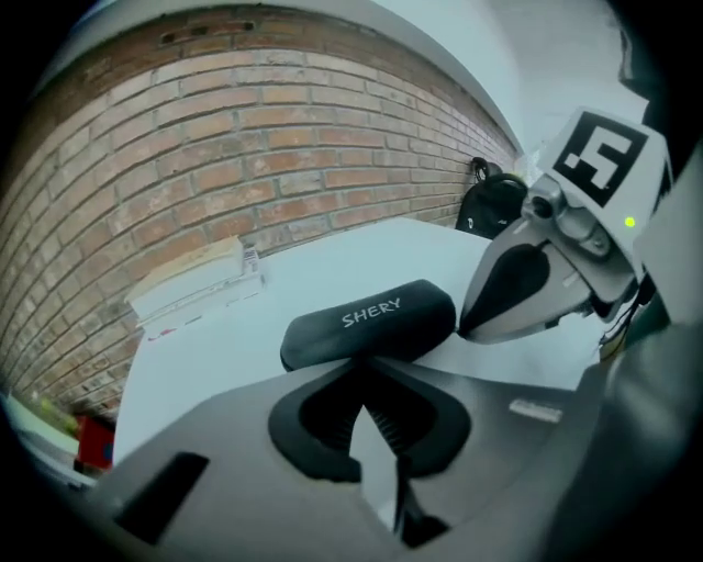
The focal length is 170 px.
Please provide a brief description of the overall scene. A wide-angle view shows a table with a dark, elongated case bearing the word "SHERY" and a small stack of books or papers. A gripper occupies the foreground, and another gripper bearing a black-and-white square marker reaches in from the right. A brick wall stands behind the table, with a black bag near its far end.
What's the camera's distance to the case seen at (367, 323)? Estimated at 0.123 m.
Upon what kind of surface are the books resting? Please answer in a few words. A white tabletop.
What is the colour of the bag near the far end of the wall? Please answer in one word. Black
What is the Euclidean distance between the case seen at (367, 323) and pixel (350, 131)? About 0.523 m, straight-line.
